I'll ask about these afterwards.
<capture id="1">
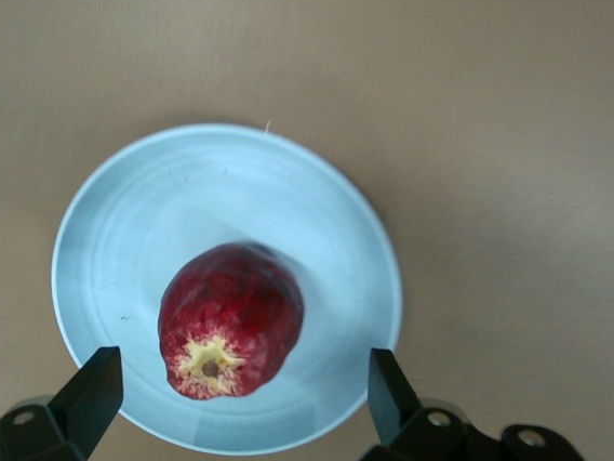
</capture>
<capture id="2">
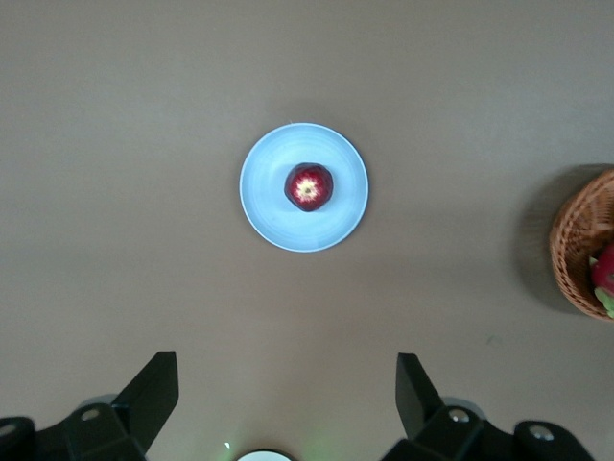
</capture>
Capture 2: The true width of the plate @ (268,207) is 20.1 cm.
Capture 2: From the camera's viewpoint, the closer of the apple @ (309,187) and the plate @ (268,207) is the apple.
